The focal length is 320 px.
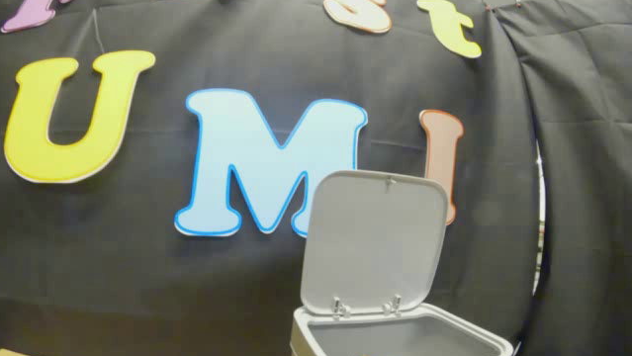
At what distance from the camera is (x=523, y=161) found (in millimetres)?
870

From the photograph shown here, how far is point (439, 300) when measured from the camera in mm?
724

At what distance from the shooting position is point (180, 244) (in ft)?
1.81

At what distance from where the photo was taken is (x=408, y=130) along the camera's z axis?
0.76 m

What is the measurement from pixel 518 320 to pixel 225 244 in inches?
37.57

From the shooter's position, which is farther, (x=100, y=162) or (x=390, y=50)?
(x=390, y=50)

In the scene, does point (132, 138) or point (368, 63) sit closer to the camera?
point (132, 138)

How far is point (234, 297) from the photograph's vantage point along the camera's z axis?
56.8 centimetres

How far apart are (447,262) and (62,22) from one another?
123.1 cm

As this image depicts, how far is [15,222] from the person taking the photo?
1.449ft

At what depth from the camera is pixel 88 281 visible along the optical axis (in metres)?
0.48

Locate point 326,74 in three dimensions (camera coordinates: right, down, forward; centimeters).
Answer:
(3.2, -27.6, 70.8)

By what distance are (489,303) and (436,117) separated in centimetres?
61.4

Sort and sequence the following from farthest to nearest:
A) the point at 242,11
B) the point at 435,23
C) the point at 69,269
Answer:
the point at 435,23
the point at 242,11
the point at 69,269

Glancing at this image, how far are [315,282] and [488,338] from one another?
0.793ft

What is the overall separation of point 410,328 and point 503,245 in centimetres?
56.7

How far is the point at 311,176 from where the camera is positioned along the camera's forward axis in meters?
0.65

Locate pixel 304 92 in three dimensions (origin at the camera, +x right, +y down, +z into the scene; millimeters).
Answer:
(-21, -218, 685)

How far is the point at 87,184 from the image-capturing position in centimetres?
51.1

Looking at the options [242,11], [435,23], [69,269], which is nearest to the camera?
[69,269]

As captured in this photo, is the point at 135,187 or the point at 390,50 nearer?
the point at 135,187

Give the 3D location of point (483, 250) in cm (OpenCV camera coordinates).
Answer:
(47.5, 20.6, 77.6)

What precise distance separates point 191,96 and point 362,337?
23.48 inches
